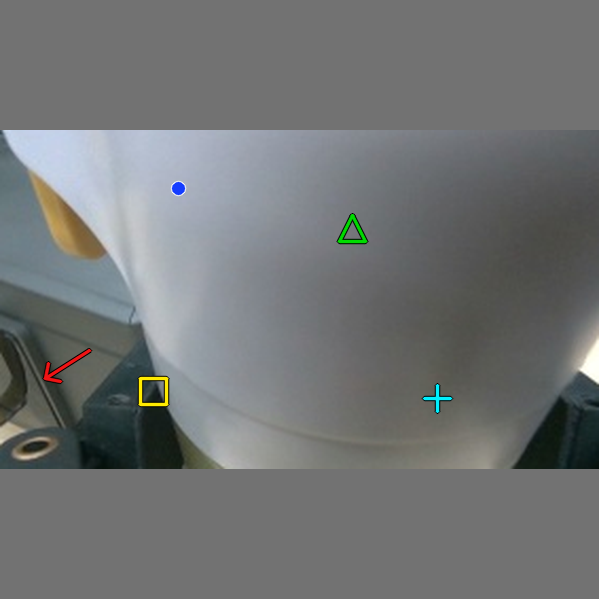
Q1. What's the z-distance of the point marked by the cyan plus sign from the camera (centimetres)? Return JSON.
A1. {"value_cm": 5.2}

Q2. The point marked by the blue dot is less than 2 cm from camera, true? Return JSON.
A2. {"value": false}

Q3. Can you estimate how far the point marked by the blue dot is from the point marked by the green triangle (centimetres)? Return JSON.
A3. {"value_cm": 1.6}

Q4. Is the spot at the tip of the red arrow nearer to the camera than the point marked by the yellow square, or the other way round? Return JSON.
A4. {"value": "point marked by the yellow square"}

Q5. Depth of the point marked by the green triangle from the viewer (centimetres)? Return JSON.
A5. {"value_cm": 3.9}

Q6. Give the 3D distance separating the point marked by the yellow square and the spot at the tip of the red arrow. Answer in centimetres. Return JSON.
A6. {"value_cm": 17.6}

